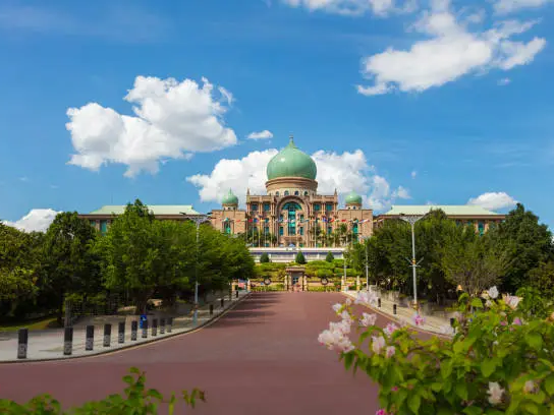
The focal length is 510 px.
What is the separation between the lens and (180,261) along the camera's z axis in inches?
1276

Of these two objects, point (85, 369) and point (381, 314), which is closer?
point (85, 369)

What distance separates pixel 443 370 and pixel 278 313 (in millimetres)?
33966

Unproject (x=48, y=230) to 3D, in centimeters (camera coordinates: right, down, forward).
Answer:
(-1680, 169, 3769)

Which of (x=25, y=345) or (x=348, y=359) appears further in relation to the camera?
(x=25, y=345)

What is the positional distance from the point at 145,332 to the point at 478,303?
22338 millimetres

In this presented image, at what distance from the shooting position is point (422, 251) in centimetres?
4124

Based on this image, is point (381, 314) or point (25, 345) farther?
point (381, 314)

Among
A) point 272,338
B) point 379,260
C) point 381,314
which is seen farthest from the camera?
point 379,260

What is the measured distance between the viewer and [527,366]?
14.1 ft

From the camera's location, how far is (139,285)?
3097 centimetres

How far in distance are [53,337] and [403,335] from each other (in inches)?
1004

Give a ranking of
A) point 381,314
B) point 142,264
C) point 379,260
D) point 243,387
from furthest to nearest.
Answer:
point 379,260
point 381,314
point 142,264
point 243,387

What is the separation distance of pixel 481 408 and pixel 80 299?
35.7 metres

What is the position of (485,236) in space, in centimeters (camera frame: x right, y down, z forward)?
(1615, 225, 3906)

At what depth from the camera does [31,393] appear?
1262 cm

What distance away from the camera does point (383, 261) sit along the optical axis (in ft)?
163

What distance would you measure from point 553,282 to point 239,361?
27.5 m

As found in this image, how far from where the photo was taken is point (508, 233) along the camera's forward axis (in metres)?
42.2

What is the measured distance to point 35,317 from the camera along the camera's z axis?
138ft

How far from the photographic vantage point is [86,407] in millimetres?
3836

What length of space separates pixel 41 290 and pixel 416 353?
36262 millimetres

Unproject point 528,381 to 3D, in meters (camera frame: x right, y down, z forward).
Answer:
(1.81, 1.26, 3.62)
